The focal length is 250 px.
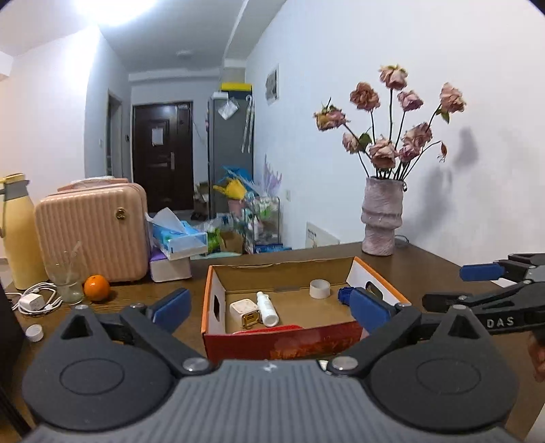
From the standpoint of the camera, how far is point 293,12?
1.555 meters

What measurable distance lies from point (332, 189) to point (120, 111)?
3.745m

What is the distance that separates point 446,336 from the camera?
6.4 centimetres

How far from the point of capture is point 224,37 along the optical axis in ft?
8.806

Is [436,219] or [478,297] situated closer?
[478,297]

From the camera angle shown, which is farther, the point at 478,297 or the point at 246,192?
the point at 246,192

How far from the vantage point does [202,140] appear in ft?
14.618

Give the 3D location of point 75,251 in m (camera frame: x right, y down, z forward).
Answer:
(-0.453, 0.055, 0.459)

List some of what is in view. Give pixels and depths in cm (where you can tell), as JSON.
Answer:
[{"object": "cardboard box", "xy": [215, 296]}, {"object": "table", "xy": [426, 269], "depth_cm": 64.4}]

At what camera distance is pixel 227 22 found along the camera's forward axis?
2.268m

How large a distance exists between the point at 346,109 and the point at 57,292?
140.9 centimetres

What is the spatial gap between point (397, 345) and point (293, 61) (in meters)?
2.157

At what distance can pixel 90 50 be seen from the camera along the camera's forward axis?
173.0cm

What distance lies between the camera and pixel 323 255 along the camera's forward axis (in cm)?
77.1

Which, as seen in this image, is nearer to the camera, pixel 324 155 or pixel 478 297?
pixel 478 297

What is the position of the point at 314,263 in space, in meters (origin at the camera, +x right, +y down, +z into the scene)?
(0.095, 0.078, 0.555)

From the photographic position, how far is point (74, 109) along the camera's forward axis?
1871 millimetres

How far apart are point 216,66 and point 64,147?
117.33 inches
